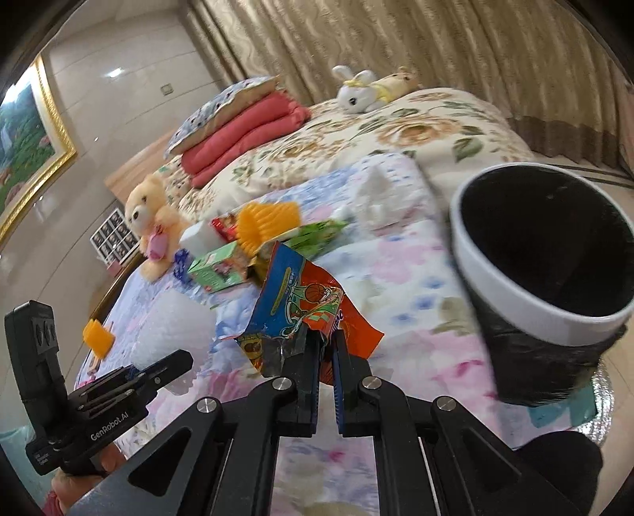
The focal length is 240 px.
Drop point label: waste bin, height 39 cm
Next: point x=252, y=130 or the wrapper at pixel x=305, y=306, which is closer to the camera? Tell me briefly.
The wrapper at pixel x=305, y=306 is closer.
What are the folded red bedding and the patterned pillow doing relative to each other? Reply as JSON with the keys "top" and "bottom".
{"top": "patterned pillow", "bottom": "folded red bedding"}
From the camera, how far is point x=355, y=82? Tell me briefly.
Looks like 62 cm.
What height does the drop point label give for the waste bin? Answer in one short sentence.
The label gives a height of 39 cm.
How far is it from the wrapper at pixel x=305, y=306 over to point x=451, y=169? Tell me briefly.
Roughly 38 cm.
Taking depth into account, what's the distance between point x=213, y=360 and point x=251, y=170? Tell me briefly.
That's roughly 61 cm.
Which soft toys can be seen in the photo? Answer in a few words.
A teddy bear, a white rabbit-like toy and a tan plush toy
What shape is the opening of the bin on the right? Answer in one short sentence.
The bin's opening is round.
